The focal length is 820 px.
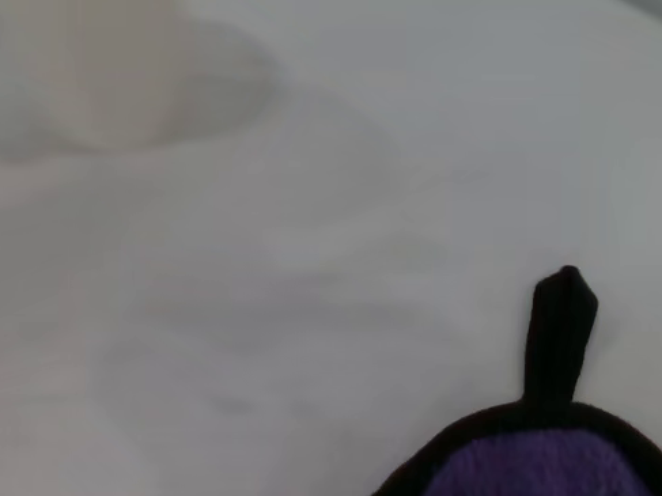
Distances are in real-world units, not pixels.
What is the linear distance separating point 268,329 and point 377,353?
38 millimetres

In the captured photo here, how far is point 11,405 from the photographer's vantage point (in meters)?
0.269

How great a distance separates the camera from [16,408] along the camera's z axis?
268 mm

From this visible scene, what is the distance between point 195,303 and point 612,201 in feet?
0.541

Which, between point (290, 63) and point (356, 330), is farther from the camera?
point (290, 63)

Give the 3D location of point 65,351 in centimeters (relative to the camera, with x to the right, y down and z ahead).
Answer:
(-9.0, 3.5, 28.2)

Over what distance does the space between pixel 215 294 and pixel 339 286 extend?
0.044 m

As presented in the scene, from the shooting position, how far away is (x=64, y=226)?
310 mm

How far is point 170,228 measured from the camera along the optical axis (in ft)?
1.015

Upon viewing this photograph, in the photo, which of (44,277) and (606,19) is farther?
(606,19)

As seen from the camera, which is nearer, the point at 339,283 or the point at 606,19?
the point at 339,283

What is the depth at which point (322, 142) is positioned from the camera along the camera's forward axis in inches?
13.20

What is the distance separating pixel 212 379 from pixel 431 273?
0.283 feet

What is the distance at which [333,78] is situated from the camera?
0.358m

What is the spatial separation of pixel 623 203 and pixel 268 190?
0.138 metres

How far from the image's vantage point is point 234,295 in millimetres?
291

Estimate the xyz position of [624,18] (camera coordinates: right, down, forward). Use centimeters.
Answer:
(14.2, -11.1, 39.8)

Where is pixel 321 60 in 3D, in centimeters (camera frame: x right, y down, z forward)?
(-0.4, -8.4, 36.5)

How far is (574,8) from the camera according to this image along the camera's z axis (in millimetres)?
400

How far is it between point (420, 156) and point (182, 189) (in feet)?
0.314

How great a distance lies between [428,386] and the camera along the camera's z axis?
0.905ft
